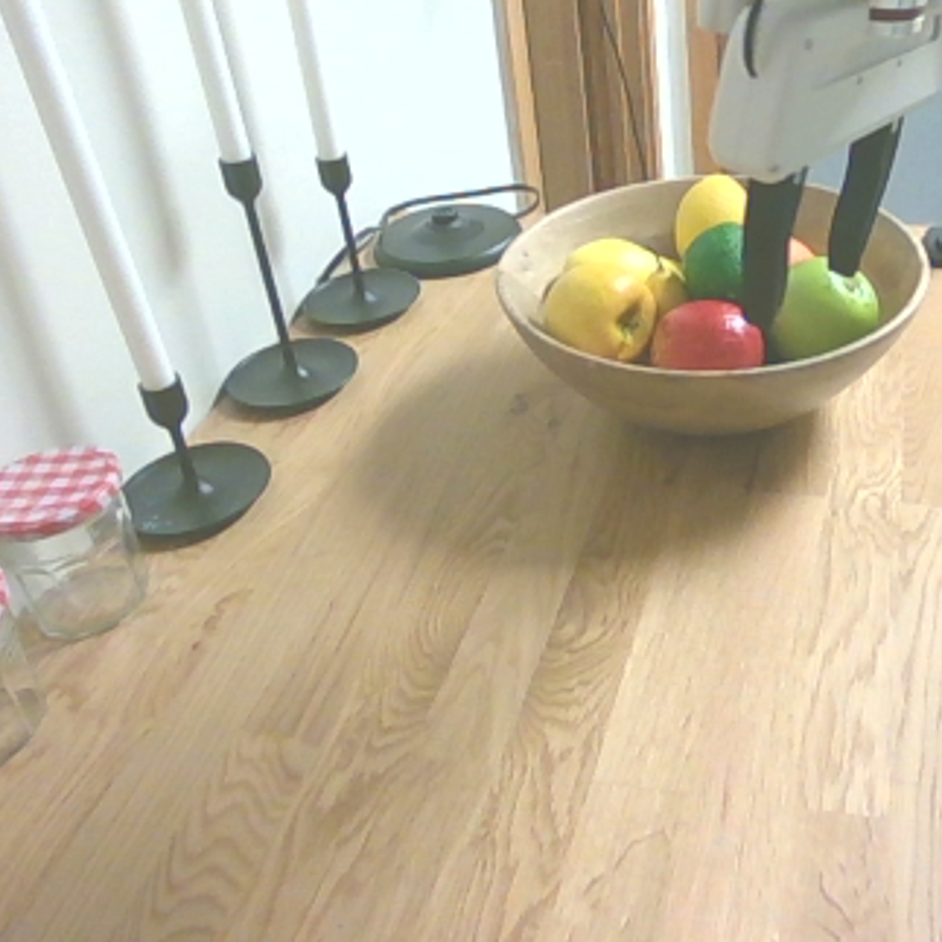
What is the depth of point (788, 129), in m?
0.51
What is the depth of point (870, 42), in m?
0.55
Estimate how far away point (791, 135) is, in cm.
51.9
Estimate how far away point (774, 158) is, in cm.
51.4
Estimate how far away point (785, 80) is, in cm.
49.6
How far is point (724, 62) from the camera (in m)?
0.51
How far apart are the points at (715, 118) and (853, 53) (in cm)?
7.9
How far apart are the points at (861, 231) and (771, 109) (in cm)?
17.4
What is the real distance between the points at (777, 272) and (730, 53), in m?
0.13
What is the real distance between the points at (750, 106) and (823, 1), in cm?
5.8
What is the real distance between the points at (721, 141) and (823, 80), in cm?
5.5
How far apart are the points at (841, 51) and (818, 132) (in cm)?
3.9
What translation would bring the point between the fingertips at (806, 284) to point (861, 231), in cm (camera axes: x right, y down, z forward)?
3.3, -3.0, 1.3
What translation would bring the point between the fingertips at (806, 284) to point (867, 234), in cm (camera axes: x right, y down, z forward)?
3.7, -2.9, 1.6
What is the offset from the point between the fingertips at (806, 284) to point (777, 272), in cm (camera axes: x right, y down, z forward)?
-2.3, -0.4, -5.6
